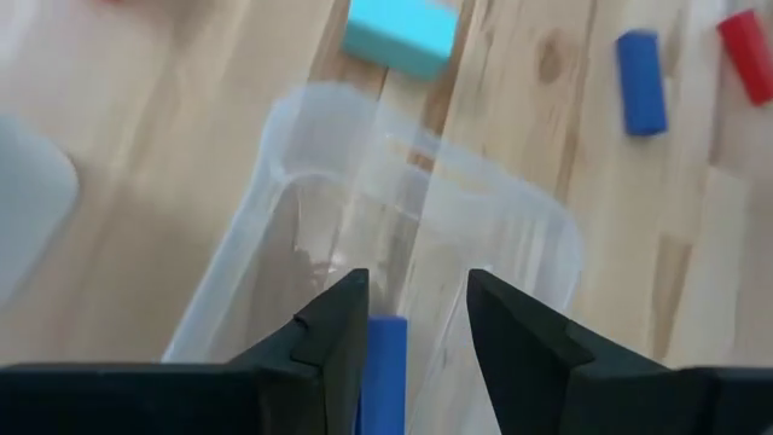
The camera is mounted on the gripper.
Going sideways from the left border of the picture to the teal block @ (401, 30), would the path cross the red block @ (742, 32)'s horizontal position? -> No
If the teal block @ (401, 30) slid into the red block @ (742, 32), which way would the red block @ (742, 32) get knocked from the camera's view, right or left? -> Right
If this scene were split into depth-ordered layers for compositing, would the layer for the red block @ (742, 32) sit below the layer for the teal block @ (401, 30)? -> Yes
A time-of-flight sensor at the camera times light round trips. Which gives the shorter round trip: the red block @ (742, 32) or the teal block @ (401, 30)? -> The teal block
